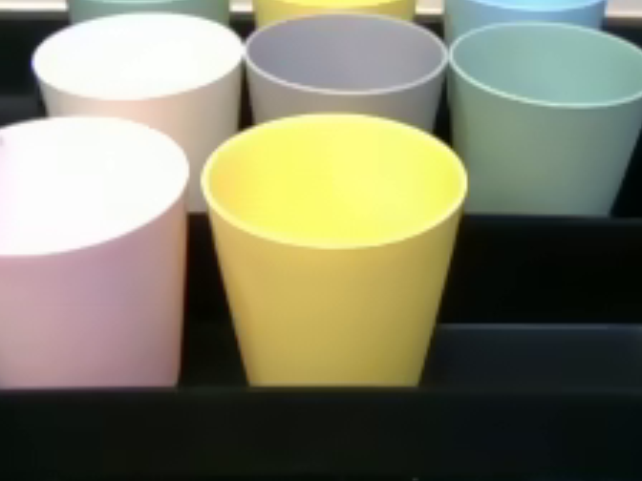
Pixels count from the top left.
- the yellow cup near column 336, row 187 to the large pink cup near column 44, row 204 straight line: 8.9 cm
- width (the yellow cup near column 336, row 187): 6.2 cm
